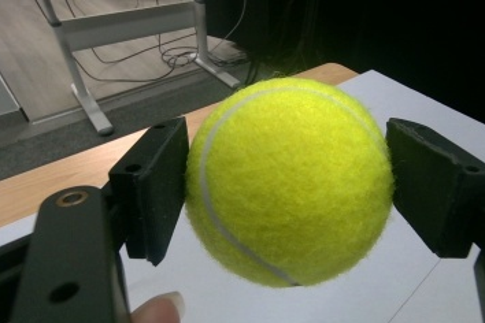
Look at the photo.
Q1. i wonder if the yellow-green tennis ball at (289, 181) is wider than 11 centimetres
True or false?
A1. False

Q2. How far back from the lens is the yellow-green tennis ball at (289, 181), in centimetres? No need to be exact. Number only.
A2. 8

